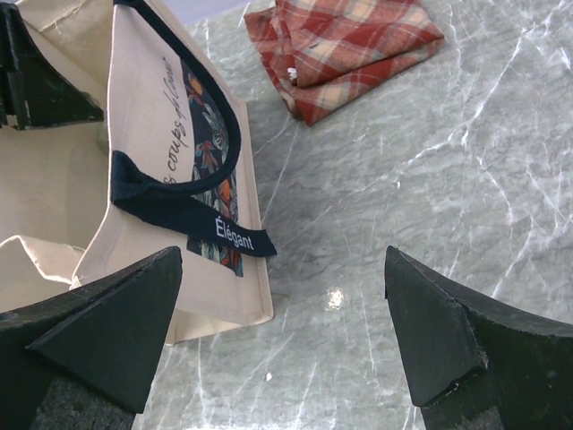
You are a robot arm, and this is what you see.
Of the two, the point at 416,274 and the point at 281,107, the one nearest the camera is the point at 416,274.
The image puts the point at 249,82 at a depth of 57.0 centimetres.
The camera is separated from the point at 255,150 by 51.3 centimetres.
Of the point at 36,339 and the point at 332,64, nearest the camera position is the point at 36,339.
